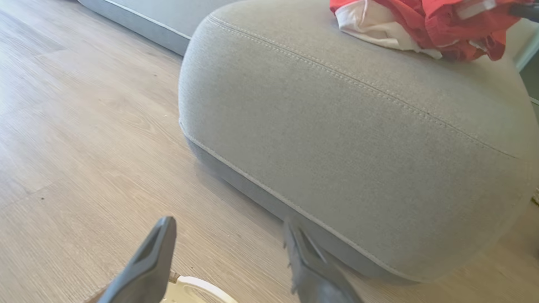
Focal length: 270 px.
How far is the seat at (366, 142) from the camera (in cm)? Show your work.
Physical size ~ 55.6 cm
Edges: (178, 87), (532, 191)
Size in the image = sqrt((532 - 178)**2 + (191 - 87)**2) = 369 px
Distance = focal length * physical size / size in the image = 270 * 55.6 / 369 = 40.7 cm
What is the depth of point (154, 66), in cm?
102.6
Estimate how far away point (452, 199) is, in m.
0.33
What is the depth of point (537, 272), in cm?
65.0
